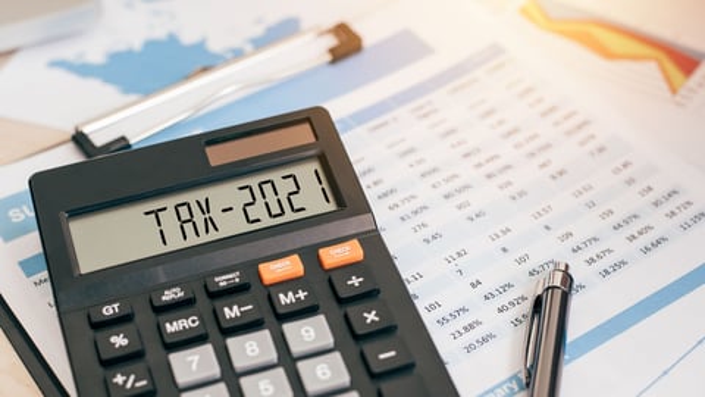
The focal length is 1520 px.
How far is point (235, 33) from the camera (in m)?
0.71
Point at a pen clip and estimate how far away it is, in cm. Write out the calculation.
Pixel: (532, 334)
Edges: (525, 384), (541, 281)
Size in the image = sqrt((541 - 525)^2 + (384 - 281)^2) = 104 px
True size ≈ 3.9 cm
Distance = focal length * true size / size in the image = 1520 * 3.9 / 104 = 57.0 cm
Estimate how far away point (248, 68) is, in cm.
68.3
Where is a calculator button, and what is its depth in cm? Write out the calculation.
Pixel: (387, 356)
Edges: (363, 356), (410, 355)
Size in the image = sqrt((410 - 363)^2 + (356 - 355)^2) = 47 px
True size ≈ 1.7 cm
Distance = focal length * true size / size in the image = 1520 * 1.7 / 47 = 55.0 cm
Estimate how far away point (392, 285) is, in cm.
55.9
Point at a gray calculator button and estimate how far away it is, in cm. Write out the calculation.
Pixel: (194, 366)
Edges: (172, 371), (216, 360)
Size in the image = sqrt((216 - 172)^2 + (371 - 360)^2) = 45 px
True size ≈ 1.6 cm
Distance = focal length * true size / size in the image = 1520 * 1.6 / 45 = 54.0 cm
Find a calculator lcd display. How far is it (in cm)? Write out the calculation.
Pixel: (200, 213)
Edges: (74, 246), (329, 184)
Size in the image = sqrt((329 - 74)^2 + (246 - 184)^2) = 262 px
True size ≈ 9.9 cm
Distance = focal length * true size / size in the image = 1520 * 9.9 / 262 = 57.4 cm
